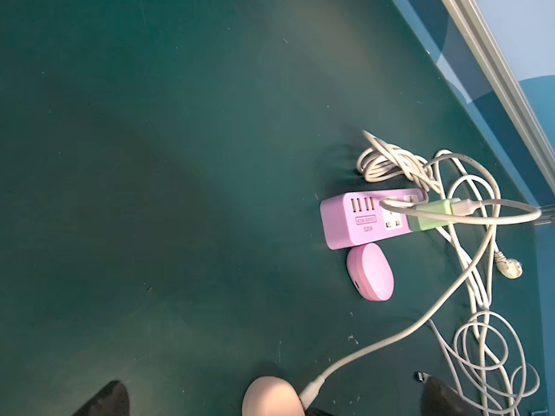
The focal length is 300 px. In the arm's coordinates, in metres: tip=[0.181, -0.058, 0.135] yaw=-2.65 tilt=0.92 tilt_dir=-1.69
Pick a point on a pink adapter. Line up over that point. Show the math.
Pink adapter: pixel (356, 223)
Spot straight below the gripper: (153, 339)
Offset right in the picture ≈ 0.168 m
Offset up in the picture ≈ 0.085 m
Picture right, in the arm's axes = (cos(yaw), sin(yaw)) = (cos(-2.65), sin(-2.65)) = (-0.882, -0.472)
Picture up, in the arm's axes = (-sin(yaw), cos(yaw)) = (0.472, -0.882)
Move = offset right · picture right + offset up · picture up = 0.168 · (-0.882, -0.472) + 0.085 · (0.472, -0.882) = (-0.108, -0.154) m
New position = tip + move = (0.181, -0.058) + (-0.108, -0.154) = (0.073, -0.212) m
Distance to move = √((-0.108)² + (-0.154)²) = 0.188 m
Lined up to begin with (within 0.02 m)? 0.188 ≥ 0.02, so no
